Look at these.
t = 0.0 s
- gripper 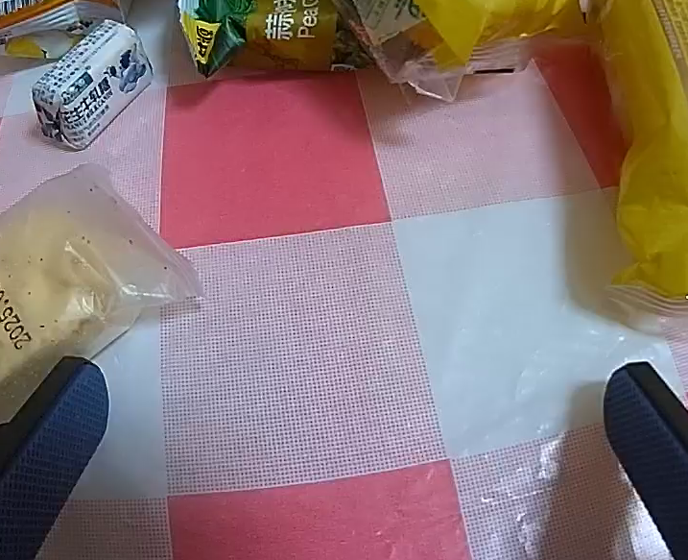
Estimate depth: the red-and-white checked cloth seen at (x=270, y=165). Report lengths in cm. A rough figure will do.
14 centimeters from the camera.
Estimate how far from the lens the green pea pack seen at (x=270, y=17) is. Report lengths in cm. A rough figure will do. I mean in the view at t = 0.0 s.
Approximately 14 centimeters.
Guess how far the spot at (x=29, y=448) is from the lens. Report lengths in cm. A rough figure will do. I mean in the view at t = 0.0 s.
It's 8 centimeters away.
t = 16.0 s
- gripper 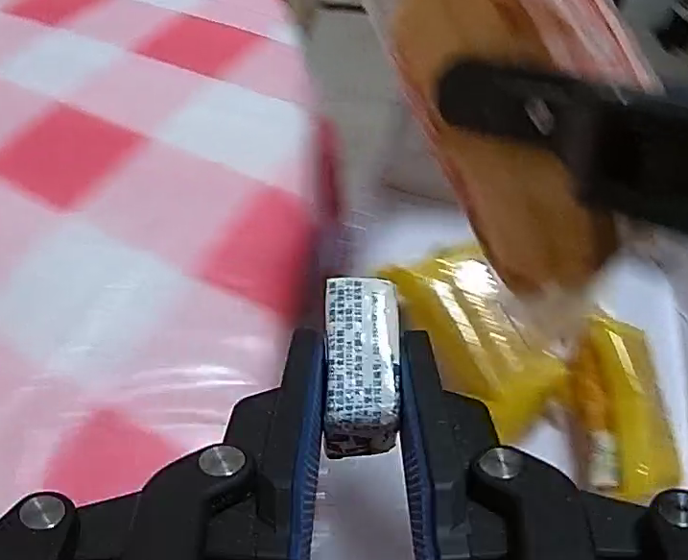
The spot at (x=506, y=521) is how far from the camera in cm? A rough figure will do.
It's 7 centimeters away.
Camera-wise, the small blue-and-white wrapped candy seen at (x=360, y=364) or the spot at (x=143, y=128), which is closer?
I'd say the small blue-and-white wrapped candy seen at (x=360, y=364).
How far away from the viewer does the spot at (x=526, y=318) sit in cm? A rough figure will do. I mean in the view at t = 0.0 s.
Estimated at 12 centimeters.
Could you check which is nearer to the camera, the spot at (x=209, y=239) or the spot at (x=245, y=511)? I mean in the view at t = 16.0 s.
The spot at (x=245, y=511) is in front.
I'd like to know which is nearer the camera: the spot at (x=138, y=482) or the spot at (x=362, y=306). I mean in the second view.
Looks like the spot at (x=362, y=306).
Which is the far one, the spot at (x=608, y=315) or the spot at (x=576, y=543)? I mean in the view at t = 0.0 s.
Probably the spot at (x=608, y=315).
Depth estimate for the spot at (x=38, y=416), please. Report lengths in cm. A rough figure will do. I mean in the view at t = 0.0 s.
The spot at (x=38, y=416) sits about 9 centimeters away.
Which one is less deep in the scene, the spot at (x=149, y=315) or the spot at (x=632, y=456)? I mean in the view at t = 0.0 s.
I'd say the spot at (x=632, y=456).
